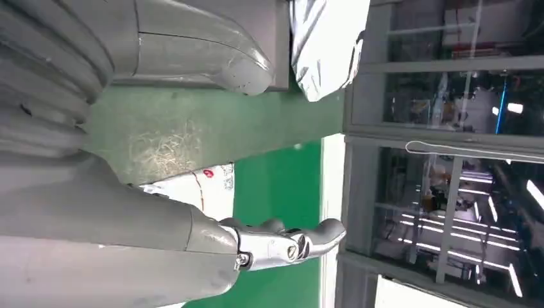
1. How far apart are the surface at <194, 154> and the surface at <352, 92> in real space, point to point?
Roughly 88.1 in.
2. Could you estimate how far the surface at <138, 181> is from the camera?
Roughly 12.8 in.
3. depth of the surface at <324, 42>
Roughly 20.3 in.
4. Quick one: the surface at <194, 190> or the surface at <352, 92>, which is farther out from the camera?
The surface at <352, 92>.
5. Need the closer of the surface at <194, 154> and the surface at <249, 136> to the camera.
The surface at <194, 154>.
